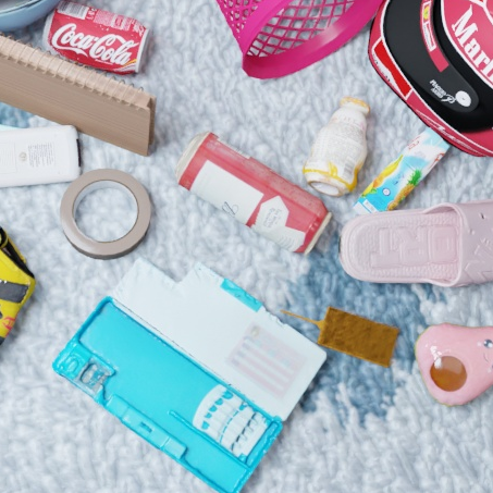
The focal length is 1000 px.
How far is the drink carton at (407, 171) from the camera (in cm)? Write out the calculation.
Opposite edges: (438, 134), (361, 214)
Real size across the view ≈ 12.6 cm
Apparent size = √((438 − 361)² + (214 − 134)²) = 111 px
Distance from the camera = focal length × real size ÷ apparent size = 1000 × 12.6 ÷ 111 = 113.5 cm
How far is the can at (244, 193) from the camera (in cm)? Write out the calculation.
Opposite edges: (184, 149), (322, 234)
Real size across the view ≈ 17.5 cm
Apparent size = √((322 − 184)² + (234 − 149)²) = 162 px
Distance from the camera = focal length × real size ÷ apparent size = 1000 × 17.5 ÷ 162 = 108.0 cm
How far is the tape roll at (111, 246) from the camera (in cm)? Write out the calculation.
Opposite edges: (59, 214), (152, 214)
Real size across the view ≈ 9.9 cm
Apparent size = 152 − 59 = 93 px
Distance from the camera = focal length × real size ÷ apparent size = 1000 × 9.9 ÷ 93 = 106.5 cm
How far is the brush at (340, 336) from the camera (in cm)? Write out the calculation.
Opposite edges: (281, 312), (394, 348)
Real size across the view ≈ 12.8 cm
Apparent size = √((394 − 281)² + (348 − 312)²) = 119 px
Distance from the camera = focal length × real size ÷ apparent size = 1000 × 12.8 ÷ 119 = 107.6 cm
